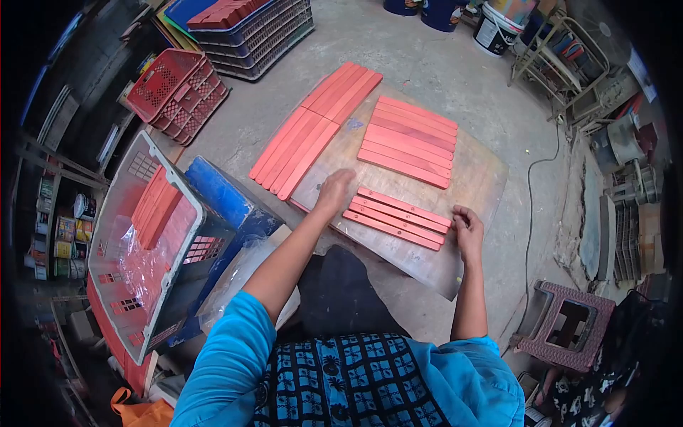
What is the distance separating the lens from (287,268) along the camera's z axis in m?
0.313

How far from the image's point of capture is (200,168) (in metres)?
0.556

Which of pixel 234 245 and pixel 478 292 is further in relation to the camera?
pixel 234 245

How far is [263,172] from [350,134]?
233 millimetres

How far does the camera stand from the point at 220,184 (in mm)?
546

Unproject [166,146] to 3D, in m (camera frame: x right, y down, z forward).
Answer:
(-1.030, -0.421, 0.902)

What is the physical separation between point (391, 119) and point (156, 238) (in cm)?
70.7

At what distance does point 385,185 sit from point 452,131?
9.57 inches

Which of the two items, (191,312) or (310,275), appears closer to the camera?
(310,275)

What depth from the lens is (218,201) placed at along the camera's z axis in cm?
53.5

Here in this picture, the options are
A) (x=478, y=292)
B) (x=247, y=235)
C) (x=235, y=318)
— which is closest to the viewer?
(x=235, y=318)

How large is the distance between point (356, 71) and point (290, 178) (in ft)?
1.226

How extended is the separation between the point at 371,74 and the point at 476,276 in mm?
588

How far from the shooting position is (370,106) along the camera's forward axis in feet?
1.722

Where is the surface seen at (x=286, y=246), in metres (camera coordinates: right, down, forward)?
(-0.089, 0.043, 0.326)

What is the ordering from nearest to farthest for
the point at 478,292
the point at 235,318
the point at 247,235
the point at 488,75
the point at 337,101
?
1. the point at 235,318
2. the point at 478,292
3. the point at 337,101
4. the point at 247,235
5. the point at 488,75

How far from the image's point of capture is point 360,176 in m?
0.499

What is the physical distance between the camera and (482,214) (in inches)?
18.73

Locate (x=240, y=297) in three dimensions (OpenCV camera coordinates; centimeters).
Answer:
(-14.5, 11.1, 26.7)

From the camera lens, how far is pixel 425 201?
1.584 feet

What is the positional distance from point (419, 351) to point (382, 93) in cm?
59.1

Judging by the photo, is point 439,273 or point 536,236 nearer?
point 439,273

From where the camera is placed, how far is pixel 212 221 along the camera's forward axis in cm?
36.7
